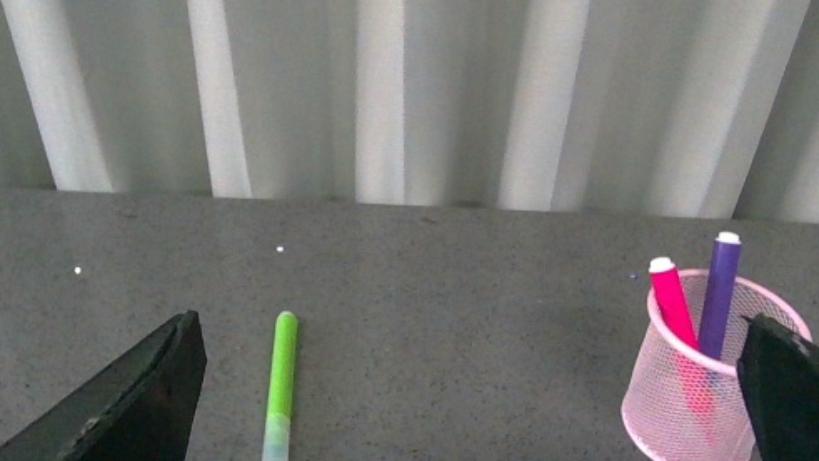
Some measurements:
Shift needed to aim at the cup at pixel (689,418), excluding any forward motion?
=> Needs 15.8 centimeters to the right and 23.3 centimeters down to point at the cup at pixel (689,418).
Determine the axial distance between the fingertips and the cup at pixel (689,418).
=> Close to 19.4 centimeters.
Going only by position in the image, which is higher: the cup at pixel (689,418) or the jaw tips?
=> In the image, the jaw tips appear higher than the cup at pixel (689,418).
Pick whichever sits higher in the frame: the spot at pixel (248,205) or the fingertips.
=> In the frame, the spot at pixel (248,205) appears higher than the fingertips.
